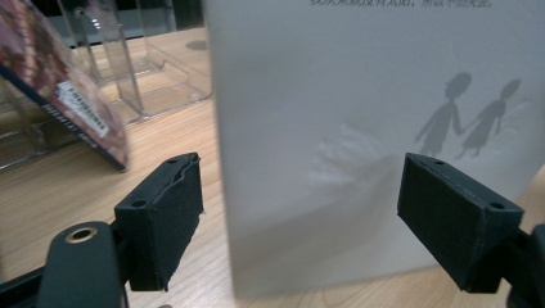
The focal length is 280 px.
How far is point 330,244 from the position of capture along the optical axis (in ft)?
0.435

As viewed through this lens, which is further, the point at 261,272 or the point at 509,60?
the point at 261,272

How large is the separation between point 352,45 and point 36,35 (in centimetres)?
22.6

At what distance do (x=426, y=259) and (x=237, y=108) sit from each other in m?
0.141

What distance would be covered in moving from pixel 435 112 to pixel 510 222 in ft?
0.176

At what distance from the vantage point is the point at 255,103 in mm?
88

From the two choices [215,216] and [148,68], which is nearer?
[215,216]

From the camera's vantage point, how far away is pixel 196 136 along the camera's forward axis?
25.0cm

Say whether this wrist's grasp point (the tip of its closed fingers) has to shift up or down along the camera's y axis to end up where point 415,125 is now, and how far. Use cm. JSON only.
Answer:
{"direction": "up", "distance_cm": 1.9}

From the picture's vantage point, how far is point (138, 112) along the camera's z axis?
26.5 centimetres

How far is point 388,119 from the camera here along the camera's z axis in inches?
4.01

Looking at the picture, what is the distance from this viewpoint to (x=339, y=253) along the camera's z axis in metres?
0.138

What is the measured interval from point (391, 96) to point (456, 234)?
0.049 meters

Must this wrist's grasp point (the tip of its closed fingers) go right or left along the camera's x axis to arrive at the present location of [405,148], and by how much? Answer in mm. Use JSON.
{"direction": "right", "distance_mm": 43}

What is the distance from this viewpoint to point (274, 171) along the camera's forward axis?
10.4 cm

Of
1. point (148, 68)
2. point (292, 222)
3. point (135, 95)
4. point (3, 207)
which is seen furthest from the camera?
point (148, 68)

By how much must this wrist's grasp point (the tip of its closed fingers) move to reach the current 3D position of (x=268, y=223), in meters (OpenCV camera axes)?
(-0.012, 0.022, 0.004)

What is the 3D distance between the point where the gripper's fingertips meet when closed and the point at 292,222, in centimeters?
2.3

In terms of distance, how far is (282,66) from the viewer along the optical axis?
0.273 ft

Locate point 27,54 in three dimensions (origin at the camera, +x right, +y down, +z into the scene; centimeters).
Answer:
(-14.2, -5.8, 16.0)

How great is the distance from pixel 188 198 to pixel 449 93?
93 millimetres

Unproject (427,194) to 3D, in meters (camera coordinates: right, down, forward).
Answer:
(0.044, 0.011, 0.080)

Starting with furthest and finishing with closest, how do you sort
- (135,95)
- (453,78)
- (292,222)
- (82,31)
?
(82,31), (135,95), (292,222), (453,78)

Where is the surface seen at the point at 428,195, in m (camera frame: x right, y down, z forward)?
(0.045, 0.012, 0.080)

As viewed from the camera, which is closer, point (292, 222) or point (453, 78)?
point (453, 78)

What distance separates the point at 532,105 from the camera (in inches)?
4.37

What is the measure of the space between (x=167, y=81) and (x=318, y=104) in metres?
0.287
